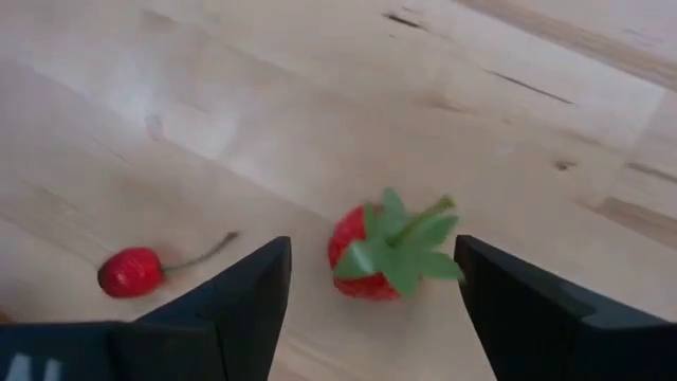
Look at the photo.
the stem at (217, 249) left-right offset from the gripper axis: 2.5 inches left.
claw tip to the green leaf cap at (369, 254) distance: 0.6 inches.
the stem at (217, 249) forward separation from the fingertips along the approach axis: 1.1 inches.
